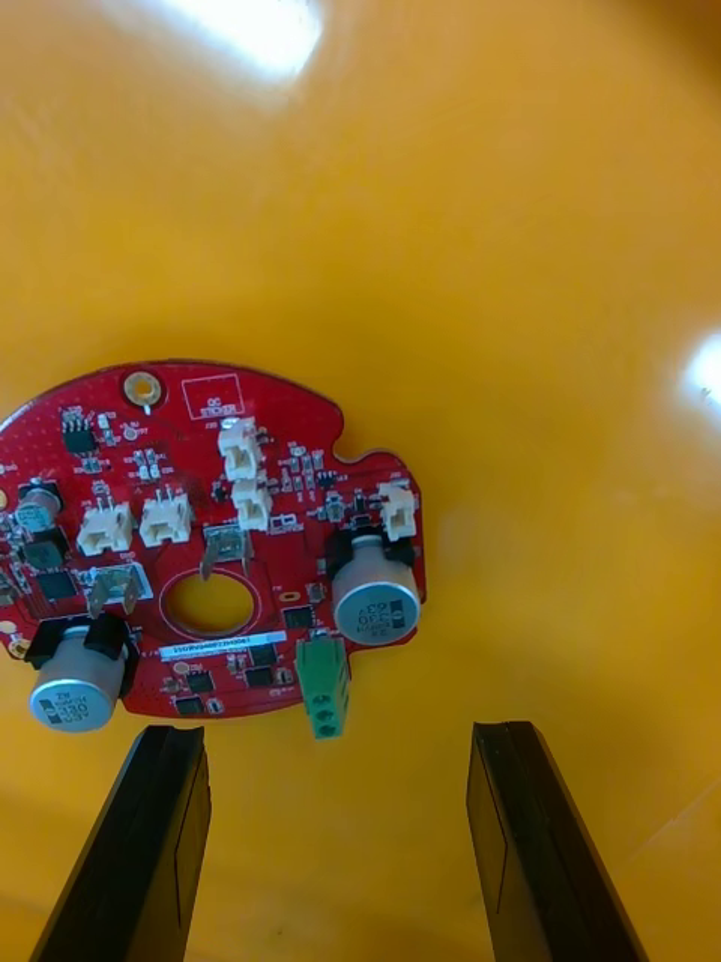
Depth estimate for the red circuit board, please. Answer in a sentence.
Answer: Judging by eye, the red circuit board is 4.0 inches from the camera.
